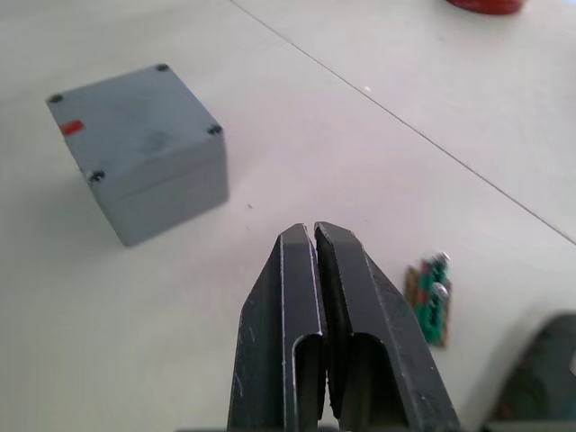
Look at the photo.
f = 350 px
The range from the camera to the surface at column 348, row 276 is 2.7 inches.
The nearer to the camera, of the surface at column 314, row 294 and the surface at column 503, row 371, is the surface at column 314, row 294.
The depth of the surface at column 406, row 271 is 8.1 inches.
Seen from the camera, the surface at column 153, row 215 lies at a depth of 7.7 inches.
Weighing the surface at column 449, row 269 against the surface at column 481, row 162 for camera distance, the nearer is the surface at column 449, row 269.
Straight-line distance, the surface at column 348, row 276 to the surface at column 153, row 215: 6.1 inches.
